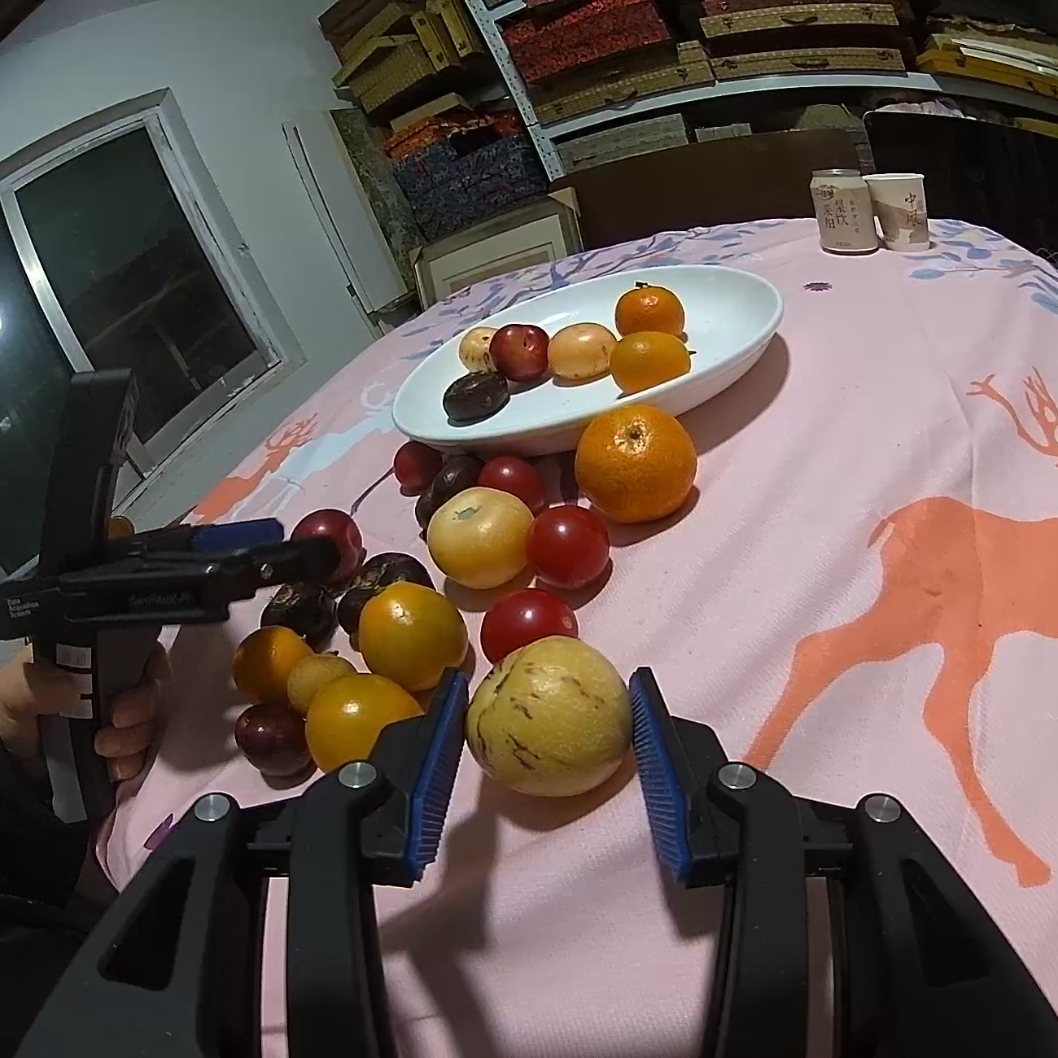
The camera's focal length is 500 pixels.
Compute the depth of the yellow streaked fruit in camera coordinates. No need to be exact. Use a full sentence. The yellow streaked fruit sits 4 inches from the camera.
Let me know whether the yellow streaked fruit exceeds 0.9 inches in width. Write 1 for yes and 0 for no. 1
